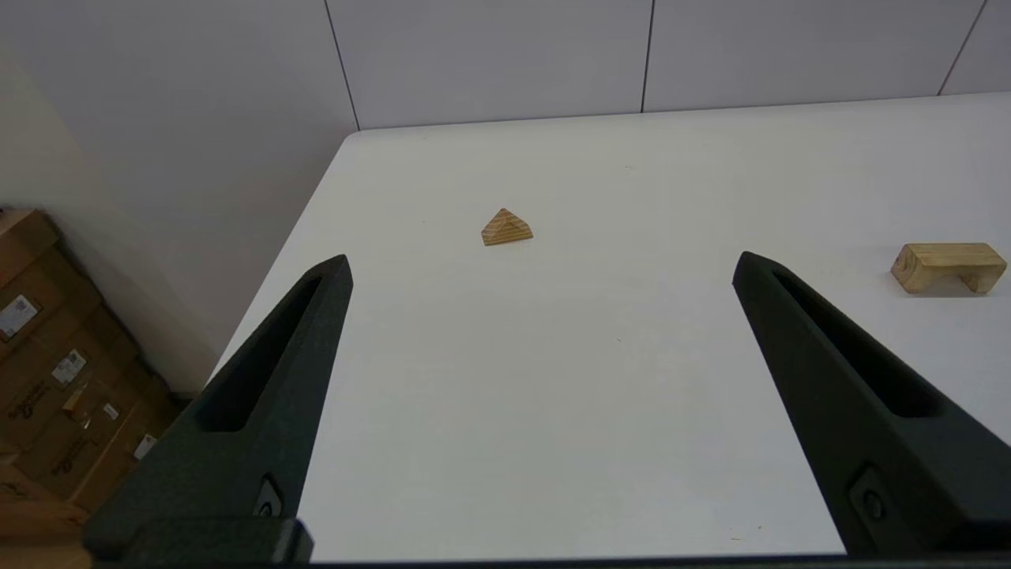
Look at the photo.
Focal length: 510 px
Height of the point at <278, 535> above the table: 9.3 inches
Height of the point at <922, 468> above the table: 9.1 inches
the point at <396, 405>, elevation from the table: 0.0 inches
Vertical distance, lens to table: 11.6 inches
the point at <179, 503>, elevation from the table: 9.2 inches
